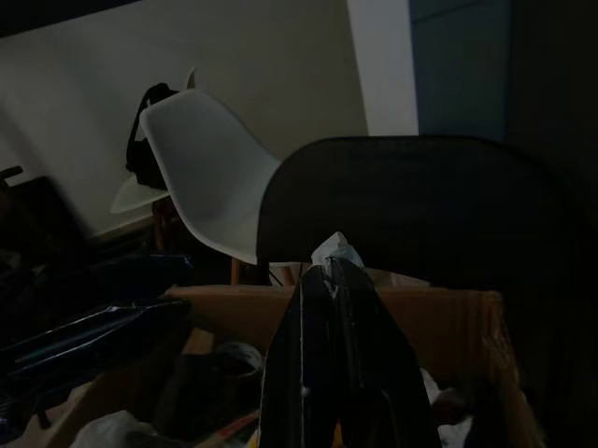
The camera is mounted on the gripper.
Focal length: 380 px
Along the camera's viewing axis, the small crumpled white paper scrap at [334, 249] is 12 centimetres out.
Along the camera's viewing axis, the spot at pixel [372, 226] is 48 centimetres out.
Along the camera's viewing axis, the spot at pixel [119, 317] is 14 centimetres out.
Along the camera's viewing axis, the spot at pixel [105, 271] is 18 centimetres out.
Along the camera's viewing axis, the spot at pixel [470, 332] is 42 centimetres out.
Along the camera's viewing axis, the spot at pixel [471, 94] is 46 centimetres out.
